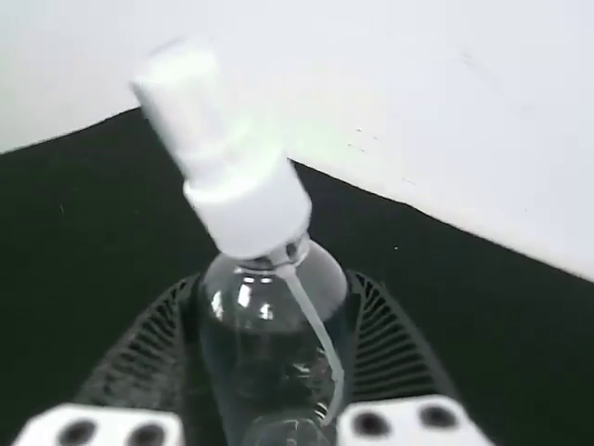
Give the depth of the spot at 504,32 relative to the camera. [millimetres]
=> That's 245 millimetres.
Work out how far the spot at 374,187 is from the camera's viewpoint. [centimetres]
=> 33.4 centimetres, roughly.
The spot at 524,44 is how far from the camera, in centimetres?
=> Close to 24.1 centimetres.
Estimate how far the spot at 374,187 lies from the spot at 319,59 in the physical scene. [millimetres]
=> I'd say 107 millimetres.
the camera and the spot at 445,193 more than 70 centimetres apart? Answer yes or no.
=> No
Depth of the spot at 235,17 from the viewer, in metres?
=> 0.347 metres or so.
